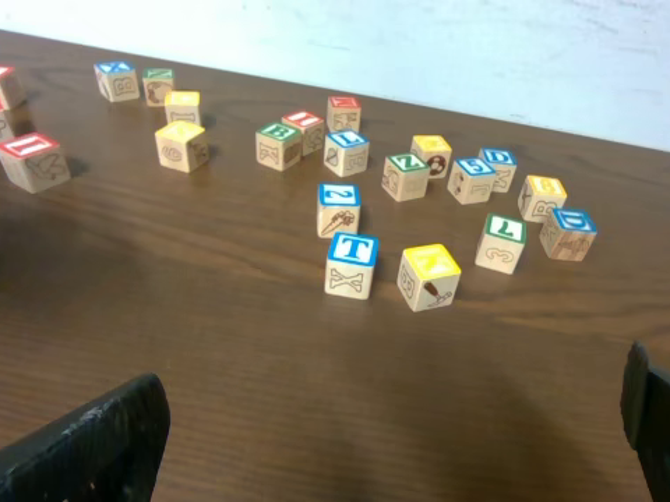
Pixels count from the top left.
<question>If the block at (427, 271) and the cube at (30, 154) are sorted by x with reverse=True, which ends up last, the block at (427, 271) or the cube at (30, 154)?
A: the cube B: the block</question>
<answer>A: the cube</answer>
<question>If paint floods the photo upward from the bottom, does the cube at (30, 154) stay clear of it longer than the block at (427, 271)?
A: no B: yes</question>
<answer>B: yes</answer>
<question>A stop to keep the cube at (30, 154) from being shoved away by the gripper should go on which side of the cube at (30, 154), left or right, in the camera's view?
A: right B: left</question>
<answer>B: left</answer>
